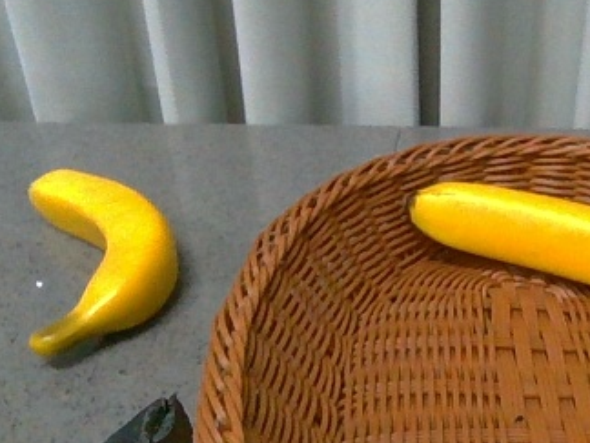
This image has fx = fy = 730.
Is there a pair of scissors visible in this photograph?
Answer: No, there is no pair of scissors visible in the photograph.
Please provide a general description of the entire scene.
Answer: A curved yellow banana lies on a grey speckled surface beside a brown woven basket. Another yellow, banana-like object rests inside the basket and extends past the edge of the view. Pale, pleated material resembling a curtain hangs in the background.
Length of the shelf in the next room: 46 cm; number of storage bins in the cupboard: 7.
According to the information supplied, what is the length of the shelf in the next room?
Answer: The shelf in the next room is 46 cm long.
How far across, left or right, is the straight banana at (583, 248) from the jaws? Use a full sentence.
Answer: Compared with the fingertips, the straight banana at (583, 248) sits off to the side by 8.3 cm right.
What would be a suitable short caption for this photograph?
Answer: Yellow fruit and a woven basket
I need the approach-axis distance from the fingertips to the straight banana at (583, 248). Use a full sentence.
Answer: The along-axis distance from the fingertips to the straight banana at (583, 248) works out to 24.2 cm.
